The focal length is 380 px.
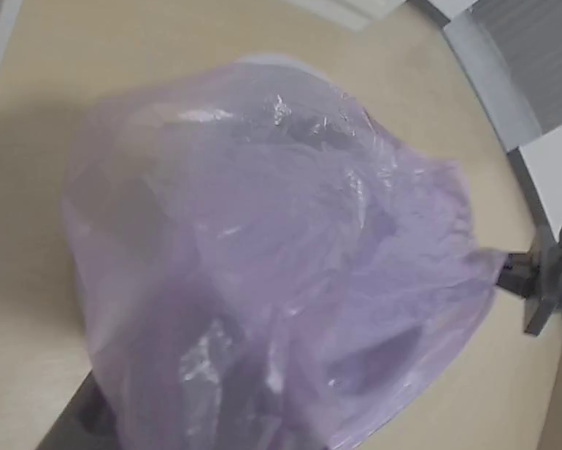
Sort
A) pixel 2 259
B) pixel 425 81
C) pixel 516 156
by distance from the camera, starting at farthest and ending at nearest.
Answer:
pixel 516 156
pixel 425 81
pixel 2 259

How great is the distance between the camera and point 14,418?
0.26 metres

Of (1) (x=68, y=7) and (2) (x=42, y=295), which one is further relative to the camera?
(1) (x=68, y=7)

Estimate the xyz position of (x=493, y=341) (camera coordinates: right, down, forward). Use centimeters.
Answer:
(61.6, 36.1, 109.9)

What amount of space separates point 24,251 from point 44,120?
14.2 centimetres

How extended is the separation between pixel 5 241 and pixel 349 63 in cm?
91.3

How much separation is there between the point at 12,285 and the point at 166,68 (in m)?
0.35

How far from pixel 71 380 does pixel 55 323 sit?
53mm

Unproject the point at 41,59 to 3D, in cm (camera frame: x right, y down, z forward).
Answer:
(-26.9, -17.6, 34.1)

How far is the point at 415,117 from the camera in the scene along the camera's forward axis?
118.9cm

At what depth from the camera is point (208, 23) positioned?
0.58 m

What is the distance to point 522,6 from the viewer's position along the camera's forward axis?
194.81 inches

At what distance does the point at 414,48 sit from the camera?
1567 millimetres

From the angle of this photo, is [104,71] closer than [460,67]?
Yes

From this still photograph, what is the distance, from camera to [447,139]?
1.38 metres

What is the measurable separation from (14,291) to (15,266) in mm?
22

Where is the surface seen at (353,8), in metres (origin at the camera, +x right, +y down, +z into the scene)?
(0.229, -0.576, 0.948)

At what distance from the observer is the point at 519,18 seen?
5099 millimetres

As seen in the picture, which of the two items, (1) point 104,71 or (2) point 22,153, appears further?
(1) point 104,71

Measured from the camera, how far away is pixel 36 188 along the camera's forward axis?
1.036ft

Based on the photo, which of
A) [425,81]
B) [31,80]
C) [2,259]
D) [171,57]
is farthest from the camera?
[425,81]

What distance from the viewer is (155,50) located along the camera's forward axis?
0.47 m

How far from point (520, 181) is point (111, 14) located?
2.46 m
